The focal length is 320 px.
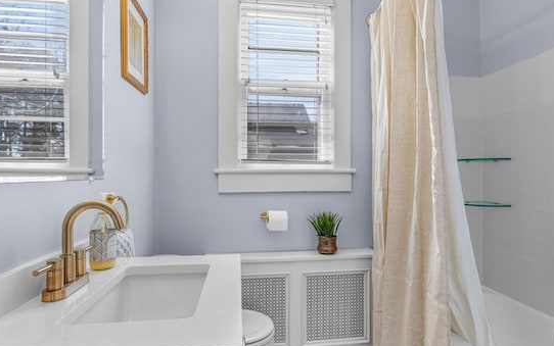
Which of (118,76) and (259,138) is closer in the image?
(118,76)

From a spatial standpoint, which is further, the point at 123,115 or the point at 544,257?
the point at 544,257

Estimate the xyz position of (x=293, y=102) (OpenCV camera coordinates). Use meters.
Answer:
(0.11, -0.44, 1.98)

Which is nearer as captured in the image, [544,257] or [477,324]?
[477,324]

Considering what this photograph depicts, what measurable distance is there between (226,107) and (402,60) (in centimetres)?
98

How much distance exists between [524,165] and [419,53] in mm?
1004

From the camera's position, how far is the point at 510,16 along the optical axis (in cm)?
188

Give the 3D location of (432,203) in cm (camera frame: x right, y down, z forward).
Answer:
(57, 11, 116)

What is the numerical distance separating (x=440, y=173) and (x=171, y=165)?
1.40 m

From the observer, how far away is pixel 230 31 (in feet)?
6.16

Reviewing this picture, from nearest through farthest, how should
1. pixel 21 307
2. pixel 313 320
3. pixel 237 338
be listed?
pixel 237 338
pixel 21 307
pixel 313 320

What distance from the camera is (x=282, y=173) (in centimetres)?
190

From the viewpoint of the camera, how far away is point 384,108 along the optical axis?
1534 millimetres

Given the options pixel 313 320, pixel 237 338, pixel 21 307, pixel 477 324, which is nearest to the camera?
pixel 237 338

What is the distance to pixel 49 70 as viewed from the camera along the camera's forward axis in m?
0.82

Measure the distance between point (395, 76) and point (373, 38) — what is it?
45cm

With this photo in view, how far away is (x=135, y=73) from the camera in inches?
57.3

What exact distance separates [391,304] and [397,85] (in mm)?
993

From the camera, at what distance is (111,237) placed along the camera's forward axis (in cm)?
94

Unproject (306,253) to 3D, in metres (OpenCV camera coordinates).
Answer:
(0.17, 0.47, 1.83)

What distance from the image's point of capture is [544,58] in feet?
5.43

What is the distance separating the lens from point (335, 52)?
1953mm

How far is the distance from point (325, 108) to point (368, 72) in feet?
1.14
